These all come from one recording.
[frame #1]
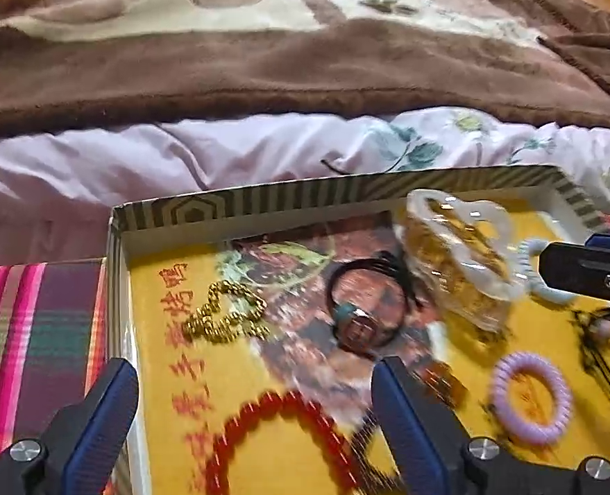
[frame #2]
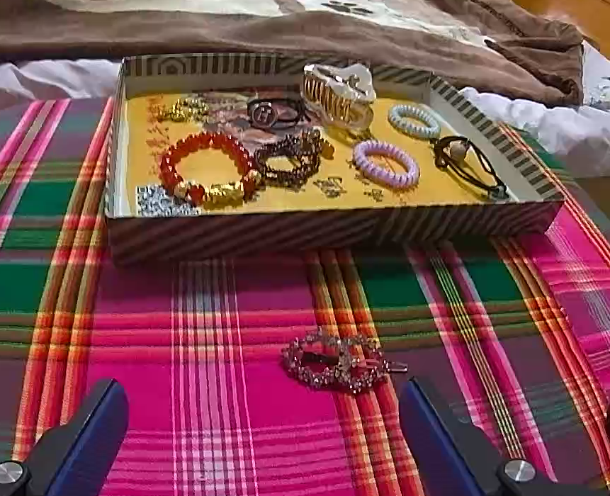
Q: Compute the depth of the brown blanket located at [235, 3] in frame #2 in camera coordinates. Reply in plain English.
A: About 32.4 in.
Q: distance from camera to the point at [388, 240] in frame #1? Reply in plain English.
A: It's 10.3 in away.
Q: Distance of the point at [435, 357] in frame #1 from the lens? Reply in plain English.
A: It's about 8.2 in away.
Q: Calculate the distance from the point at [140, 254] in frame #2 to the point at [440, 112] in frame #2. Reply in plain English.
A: About 14.0 in, straight-line.
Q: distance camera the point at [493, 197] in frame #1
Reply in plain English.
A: Its depth is about 11.7 in.
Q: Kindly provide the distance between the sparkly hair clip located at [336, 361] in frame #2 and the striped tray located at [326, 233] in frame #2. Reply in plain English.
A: ~2.9 in
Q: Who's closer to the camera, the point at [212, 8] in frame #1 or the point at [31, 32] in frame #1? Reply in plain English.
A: The nearer one is the point at [31, 32] in frame #1.
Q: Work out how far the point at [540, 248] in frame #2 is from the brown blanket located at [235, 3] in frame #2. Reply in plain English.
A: Roughly 31.7 in in a straight line.
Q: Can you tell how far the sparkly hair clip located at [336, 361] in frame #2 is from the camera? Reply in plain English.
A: Somewhere near 7.8 in.
